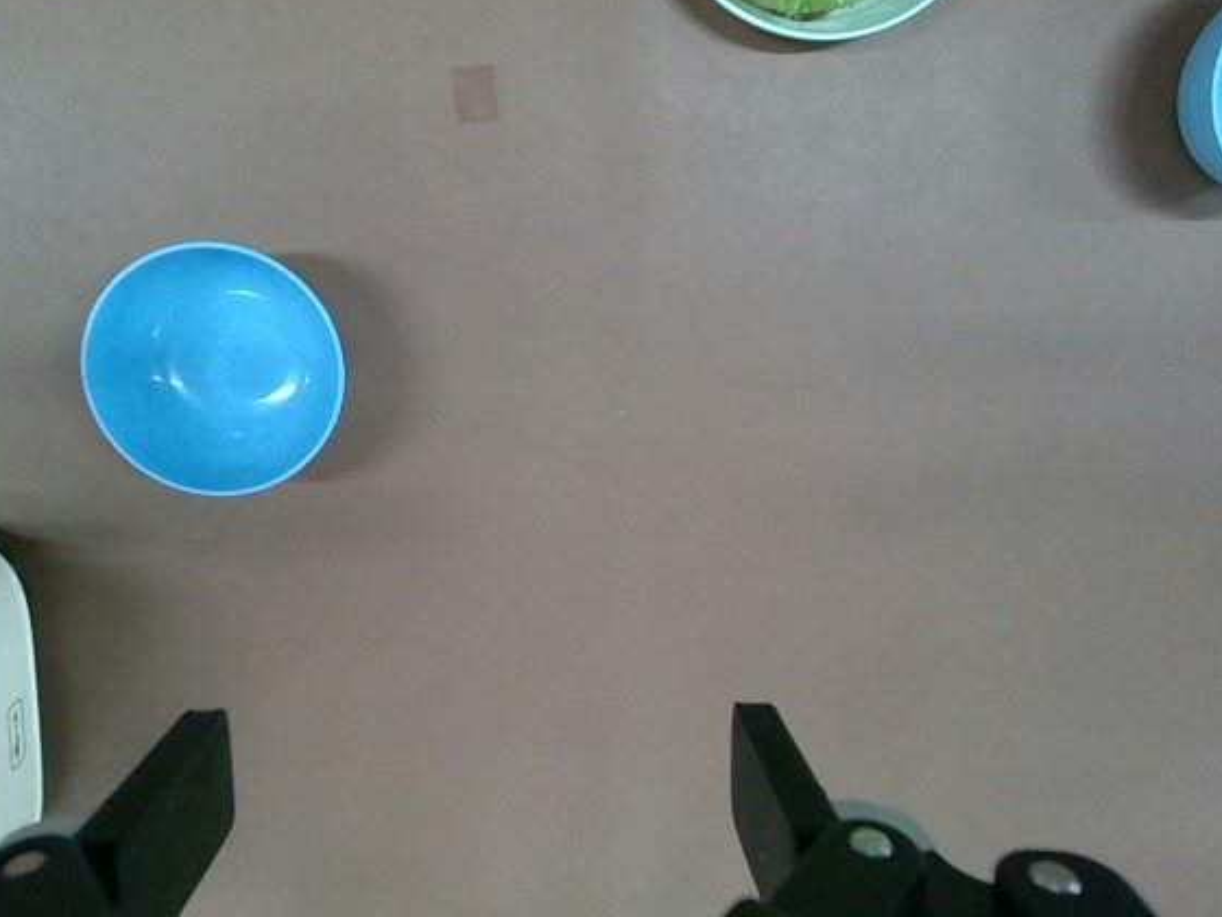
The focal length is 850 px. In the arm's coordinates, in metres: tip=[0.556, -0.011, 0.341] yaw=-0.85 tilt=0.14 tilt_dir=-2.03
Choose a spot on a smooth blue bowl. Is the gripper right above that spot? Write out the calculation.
Smooth blue bowl: pixel (210, 348)
Going straight down, the gripper lands at: (489, 379)
Offset right in the picture ≈ -0.158 m
Offset up in the picture ≈ 0.025 m
Picture right, in the arm's axes = (cos(yaw), sin(yaw)) = (cos(-0.85), sin(-0.85)) = (0.660, -0.751)
Picture up, in the arm's axes = (-sin(yaw), cos(yaw)) = (0.751, 0.660)
Move = offset right · picture right + offset up · picture up = -0.158 · (0.660, -0.751) + 0.025 · (0.751, 0.660) = (-0.086, 0.135) m
New position = tip + move = (0.556, -0.011) + (-0.086, 0.135) = (0.470, 0.124) m
Distance to move = √((-0.086)² + 0.135²) = 0.160 m
Lined up (within 0.02 m)? 0.160 ≥ 0.02, so no
